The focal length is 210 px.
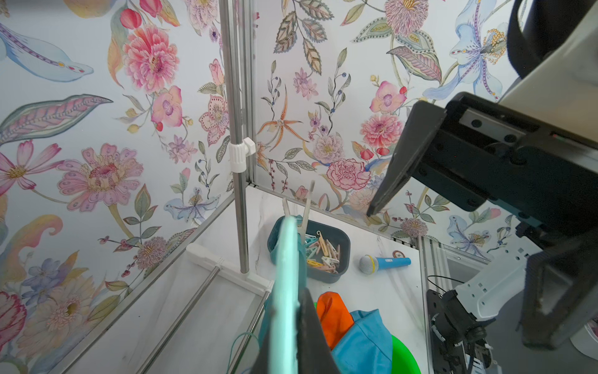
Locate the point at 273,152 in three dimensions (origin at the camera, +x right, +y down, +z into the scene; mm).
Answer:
(-94, -118, 877)

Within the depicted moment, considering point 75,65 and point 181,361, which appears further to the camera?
point 181,361

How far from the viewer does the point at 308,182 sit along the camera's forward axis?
2.895 feet

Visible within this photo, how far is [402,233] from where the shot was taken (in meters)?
0.827

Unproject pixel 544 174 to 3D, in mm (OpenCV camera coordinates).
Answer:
(146, -5, 123)

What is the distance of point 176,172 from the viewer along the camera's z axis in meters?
0.602

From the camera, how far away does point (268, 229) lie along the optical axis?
0.744 meters

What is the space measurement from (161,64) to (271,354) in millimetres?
585

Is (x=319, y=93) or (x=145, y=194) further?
(x=319, y=93)

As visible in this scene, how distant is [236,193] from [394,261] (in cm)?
54.4

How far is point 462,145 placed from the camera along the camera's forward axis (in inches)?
5.83

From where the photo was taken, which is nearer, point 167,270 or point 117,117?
point 117,117

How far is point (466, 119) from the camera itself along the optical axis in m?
0.141

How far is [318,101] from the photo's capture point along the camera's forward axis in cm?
70.3

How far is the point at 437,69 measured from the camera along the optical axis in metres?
0.543

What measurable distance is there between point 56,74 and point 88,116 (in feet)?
0.227

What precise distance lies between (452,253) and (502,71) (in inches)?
21.77
